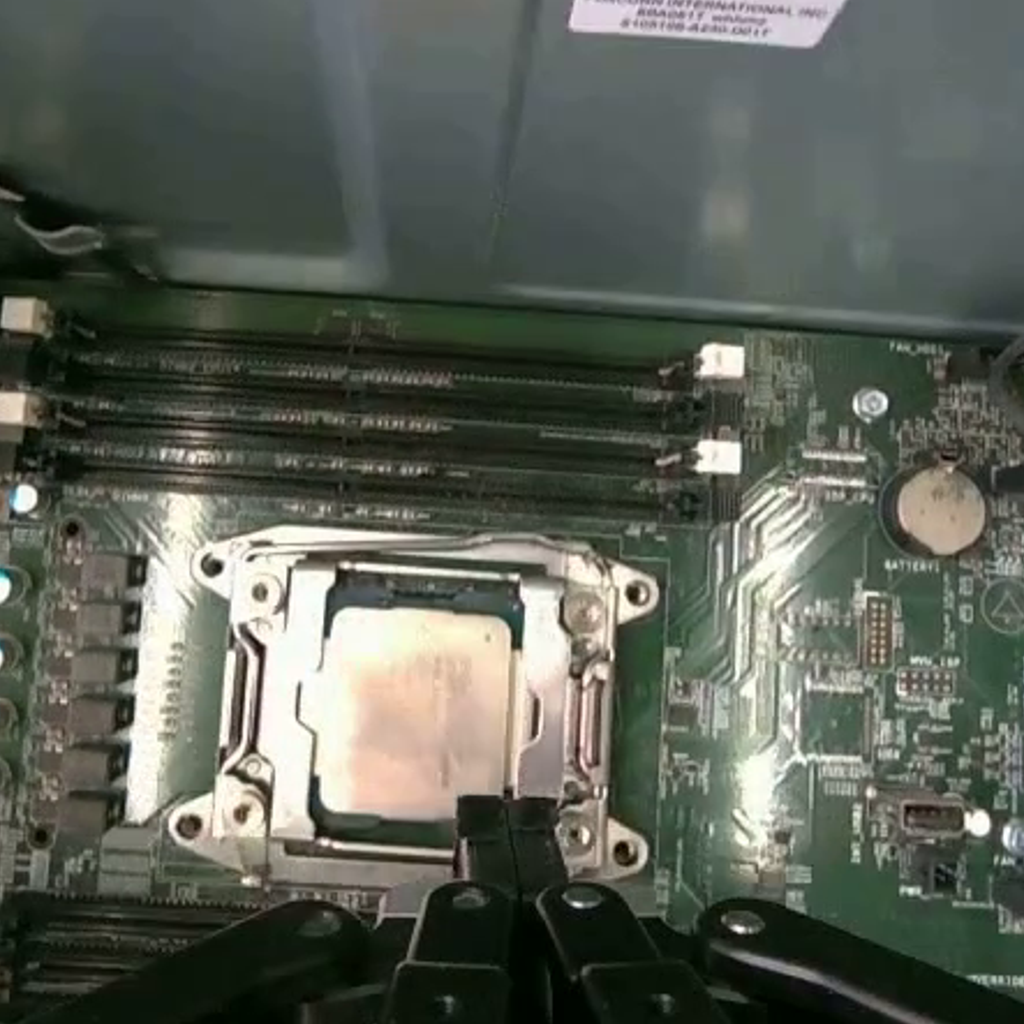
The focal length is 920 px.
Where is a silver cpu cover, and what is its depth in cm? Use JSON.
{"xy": [414, 671], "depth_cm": 19.3}
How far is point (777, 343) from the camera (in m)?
0.21
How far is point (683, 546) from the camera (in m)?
0.21
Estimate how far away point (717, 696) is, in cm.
20.2
